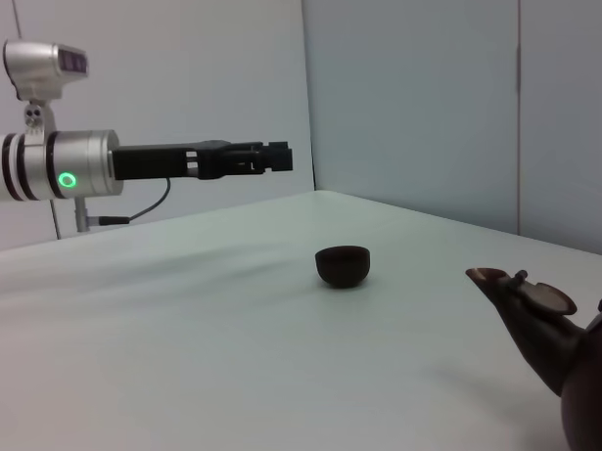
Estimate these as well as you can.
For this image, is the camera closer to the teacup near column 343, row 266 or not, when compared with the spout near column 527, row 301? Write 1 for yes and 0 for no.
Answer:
0
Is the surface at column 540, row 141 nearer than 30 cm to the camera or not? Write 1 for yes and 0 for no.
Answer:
0
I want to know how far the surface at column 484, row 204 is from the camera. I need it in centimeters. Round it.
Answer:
71 cm
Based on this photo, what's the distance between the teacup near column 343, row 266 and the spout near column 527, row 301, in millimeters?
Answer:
262 mm
